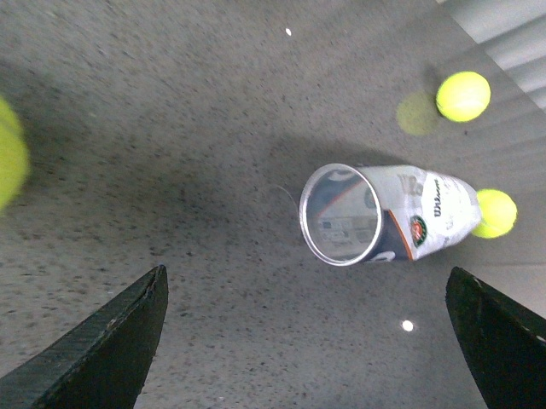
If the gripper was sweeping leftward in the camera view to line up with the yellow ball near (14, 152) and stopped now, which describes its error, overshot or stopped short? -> stopped short
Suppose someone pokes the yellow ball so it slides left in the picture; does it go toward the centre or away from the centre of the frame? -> away from the centre
